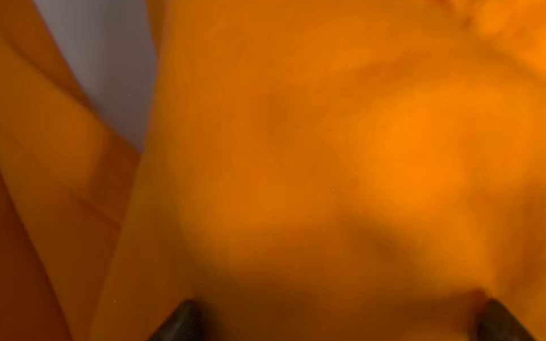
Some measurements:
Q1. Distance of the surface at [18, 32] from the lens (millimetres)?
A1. Looks like 145 millimetres.

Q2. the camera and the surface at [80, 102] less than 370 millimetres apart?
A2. yep

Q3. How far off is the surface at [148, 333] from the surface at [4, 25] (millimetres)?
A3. Roughly 112 millimetres in a straight line.

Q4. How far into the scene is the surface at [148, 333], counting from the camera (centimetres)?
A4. Looks like 10.4 centimetres.

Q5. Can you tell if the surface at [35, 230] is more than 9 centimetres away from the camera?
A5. yep

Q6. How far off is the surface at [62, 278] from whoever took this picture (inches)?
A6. Roughly 5.5 inches.

